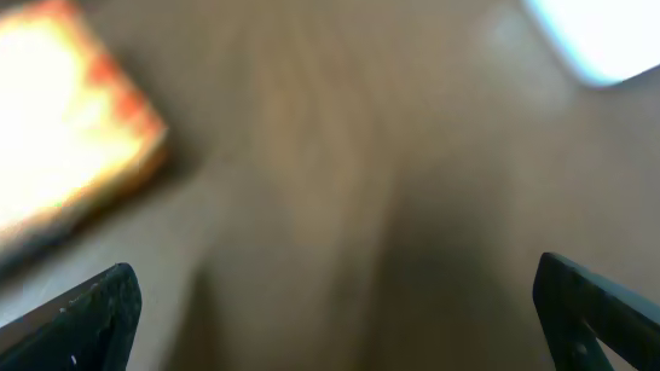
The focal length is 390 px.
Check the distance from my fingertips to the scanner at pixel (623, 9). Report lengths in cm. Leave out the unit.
22.2
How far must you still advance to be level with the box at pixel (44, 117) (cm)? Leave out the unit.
2.0
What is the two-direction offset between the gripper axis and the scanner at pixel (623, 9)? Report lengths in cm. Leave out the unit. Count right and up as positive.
(15.6, 5.5)
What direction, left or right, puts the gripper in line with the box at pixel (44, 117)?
left
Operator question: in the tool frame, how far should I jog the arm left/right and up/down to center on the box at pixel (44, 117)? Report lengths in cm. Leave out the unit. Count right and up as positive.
(-7.1, 3.9)
